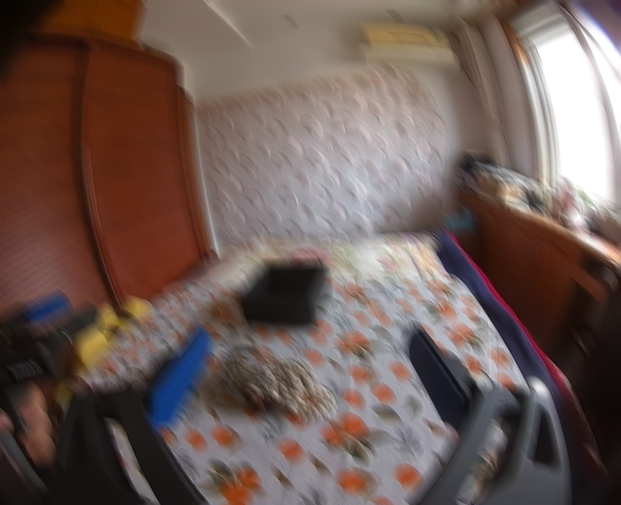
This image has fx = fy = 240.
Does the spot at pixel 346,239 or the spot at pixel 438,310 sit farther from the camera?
The spot at pixel 346,239
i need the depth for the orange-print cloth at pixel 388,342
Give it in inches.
Approximately 12.2 inches
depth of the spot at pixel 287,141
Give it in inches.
Approximately 77.3 inches
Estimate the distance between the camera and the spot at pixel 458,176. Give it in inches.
Approximately 71.8 inches
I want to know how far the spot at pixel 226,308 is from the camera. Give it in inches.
Approximately 17.5 inches
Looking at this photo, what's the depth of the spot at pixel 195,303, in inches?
Approximately 18.8 inches
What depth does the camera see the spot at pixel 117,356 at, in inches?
Approximately 12.3 inches
